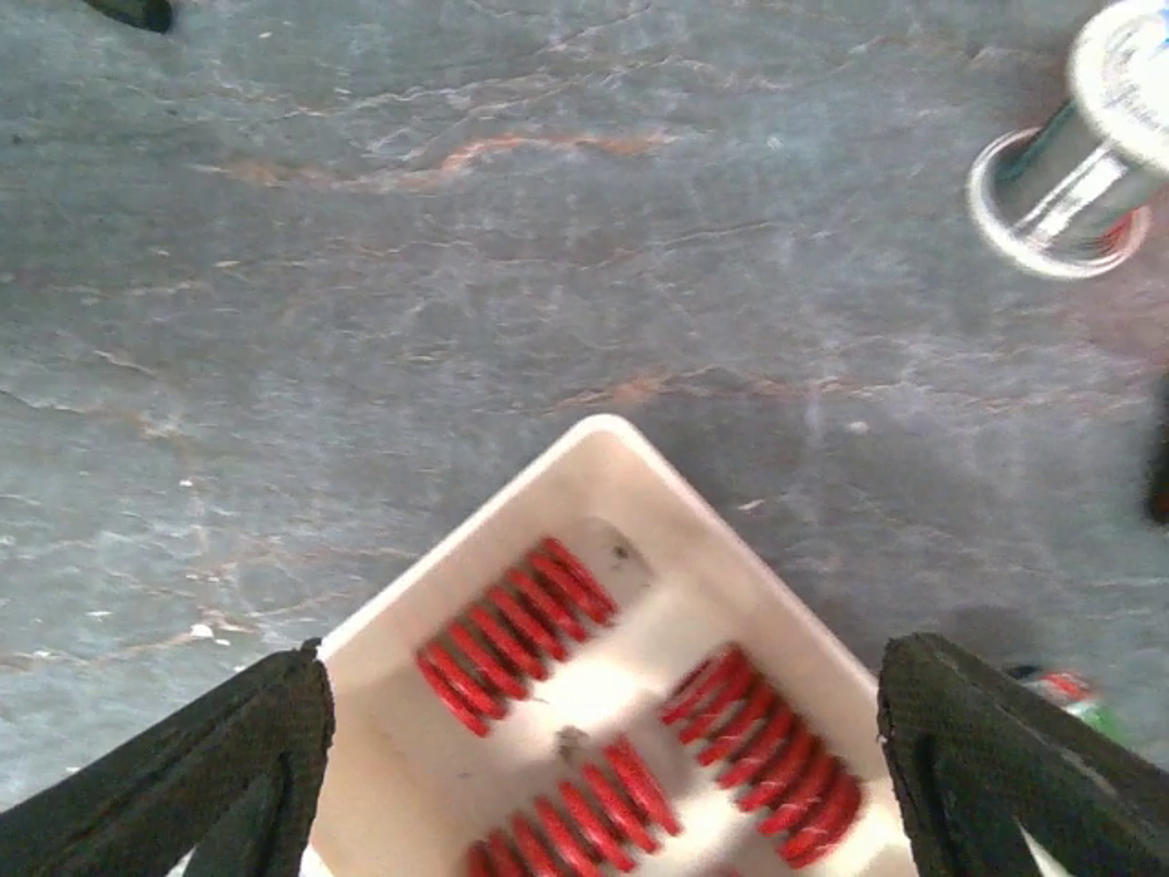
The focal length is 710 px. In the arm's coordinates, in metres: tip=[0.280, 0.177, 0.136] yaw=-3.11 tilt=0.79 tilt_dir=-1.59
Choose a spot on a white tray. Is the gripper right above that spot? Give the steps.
White tray: at (631, 664)
Going straight down, the gripper lands at: (570, 675)
Error right in the picture ≈ 0.018 m
Error up in the picture ≈ 0.002 m
Picture right, in the arm's axes = (cos(yaw), sin(yaw)) = (cos(-3.11), sin(-3.11)) = (-1.000, -0.032)
Picture up, in the arm's axes = (-sin(yaw), cos(yaw)) = (0.032, -1.000)
Move = error right · picture right + error up · picture up = 0.018 · (-1.000, -0.032) + 0.002 · (0.032, -1.000) = (-0.018, -0.003) m
Target = tip + move = (0.280, 0.177) + (-0.018, -0.003) = (0.262, 0.174) m
Distance to move = √((-0.018)² + (-0.003)²) = 0.018 m
Lined up (within 0.02 m)? 0.018 < 0.02, so yes
